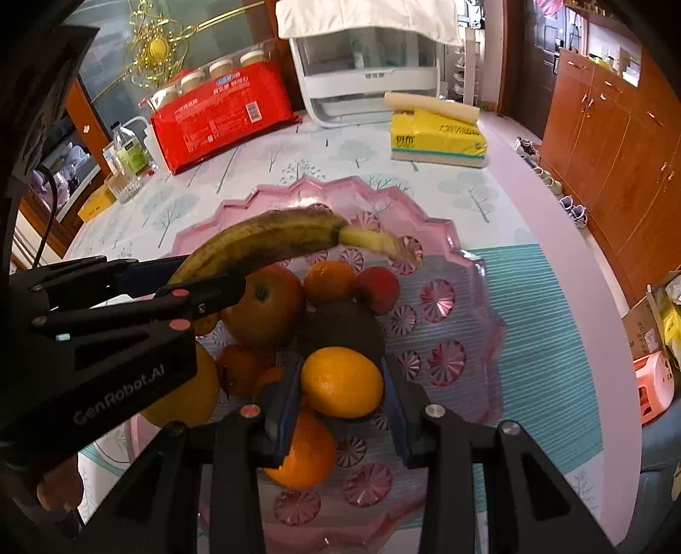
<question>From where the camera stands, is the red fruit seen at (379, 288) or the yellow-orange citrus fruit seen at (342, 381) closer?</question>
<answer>yellow-orange citrus fruit</answer>
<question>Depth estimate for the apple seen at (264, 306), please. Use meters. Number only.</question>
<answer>0.170</answer>
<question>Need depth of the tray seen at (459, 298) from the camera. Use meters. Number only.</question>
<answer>0.149</answer>
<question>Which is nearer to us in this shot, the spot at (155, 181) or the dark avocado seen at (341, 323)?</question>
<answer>dark avocado seen at (341, 323)</answer>
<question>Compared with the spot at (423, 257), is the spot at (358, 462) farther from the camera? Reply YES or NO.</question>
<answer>NO.</answer>
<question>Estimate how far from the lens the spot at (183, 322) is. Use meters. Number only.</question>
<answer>0.072</answer>
